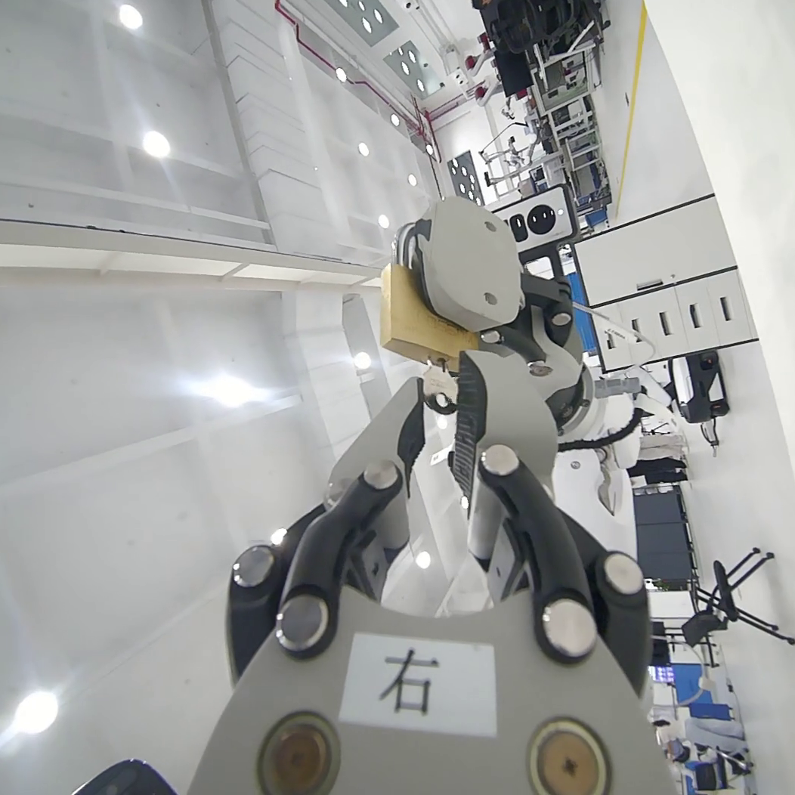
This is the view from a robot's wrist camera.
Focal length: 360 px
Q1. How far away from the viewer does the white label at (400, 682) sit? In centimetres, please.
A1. 4.9 cm

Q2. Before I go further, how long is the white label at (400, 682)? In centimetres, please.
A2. 2.1 cm

